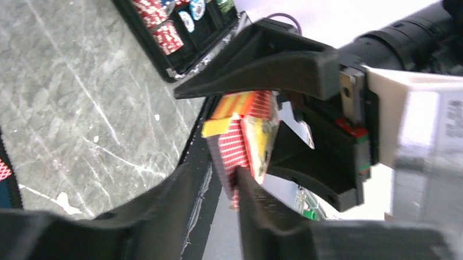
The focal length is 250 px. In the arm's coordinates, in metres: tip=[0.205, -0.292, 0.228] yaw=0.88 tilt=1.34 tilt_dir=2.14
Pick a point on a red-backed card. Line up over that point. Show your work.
Red-backed card: at (230, 148)
Where the gripper would land: (62, 189)
Gap right in the image ≈ -0.011 m (measured in the arm's xy plane; from this camera angle, the point appears right of the landing spot)
Gap up in the image ≈ 0.007 m
Image right, in the arm's axes = (cos(yaw), sin(yaw)) = (cos(0.88), sin(0.88)) = (0.637, 0.771)
Image up, in the arm's axes = (-sin(yaw), cos(yaw)) = (-0.771, 0.637)
Move = gap right · image right + gap up · image up = -0.011 · (0.637, 0.771) + 0.007 · (-0.771, 0.637) = (-0.012, -0.004) m
Goal = tip + move = (0.205, -0.292) + (-0.012, -0.004) = (0.193, -0.296) m
Distance to move = √((-0.012)² + (-0.004)²) = 0.013 m
Lined up before the move (within 0.02 m)? 0.013 < 0.02, so yes
